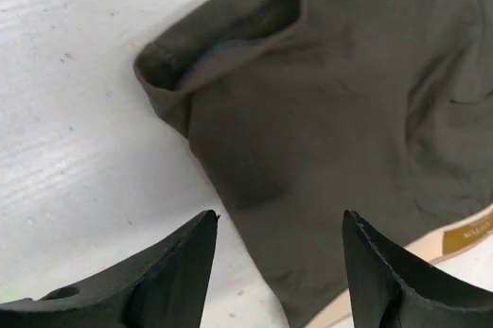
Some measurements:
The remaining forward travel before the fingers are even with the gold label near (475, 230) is 2 inches.
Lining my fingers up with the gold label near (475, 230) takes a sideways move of 5 inches right.
